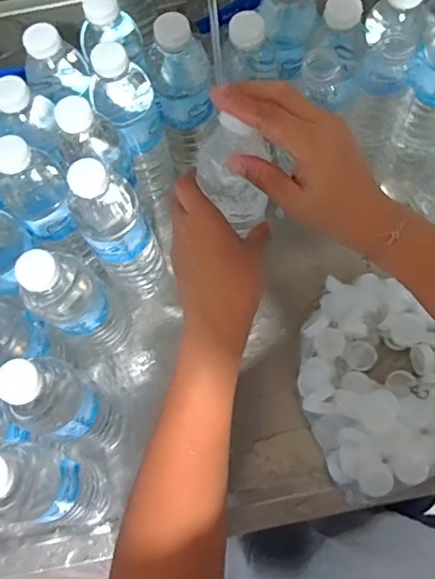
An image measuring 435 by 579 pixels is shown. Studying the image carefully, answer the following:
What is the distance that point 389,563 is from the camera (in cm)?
36.8

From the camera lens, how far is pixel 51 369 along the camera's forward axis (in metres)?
0.46

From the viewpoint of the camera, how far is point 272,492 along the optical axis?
1.714 feet

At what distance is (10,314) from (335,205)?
30.2 cm

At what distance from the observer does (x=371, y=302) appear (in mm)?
559

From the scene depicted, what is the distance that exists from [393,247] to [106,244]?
0.819ft

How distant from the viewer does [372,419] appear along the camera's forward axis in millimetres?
497

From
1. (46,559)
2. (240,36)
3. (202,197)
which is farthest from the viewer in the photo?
(46,559)

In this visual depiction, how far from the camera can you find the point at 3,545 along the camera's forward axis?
0.52 m

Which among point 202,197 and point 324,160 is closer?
point 324,160

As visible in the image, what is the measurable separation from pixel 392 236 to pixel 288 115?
110mm

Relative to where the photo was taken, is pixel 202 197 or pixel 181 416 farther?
pixel 202 197

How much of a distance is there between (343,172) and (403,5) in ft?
0.74

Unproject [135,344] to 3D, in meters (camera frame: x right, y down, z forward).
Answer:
(-0.090, 0.061, 0.584)

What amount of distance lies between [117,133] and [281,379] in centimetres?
35.6

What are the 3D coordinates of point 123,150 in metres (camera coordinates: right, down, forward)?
(-0.092, -0.135, 0.517)

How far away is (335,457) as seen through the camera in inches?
19.65

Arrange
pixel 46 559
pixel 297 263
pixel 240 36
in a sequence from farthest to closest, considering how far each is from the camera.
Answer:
pixel 297 263, pixel 46 559, pixel 240 36

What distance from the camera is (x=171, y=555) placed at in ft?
1.08

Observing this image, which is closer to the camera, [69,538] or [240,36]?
[240,36]

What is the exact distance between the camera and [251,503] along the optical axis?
520mm

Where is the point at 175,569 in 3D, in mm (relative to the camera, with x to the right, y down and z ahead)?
(-26, 174, 325)

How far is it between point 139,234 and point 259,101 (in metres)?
0.18
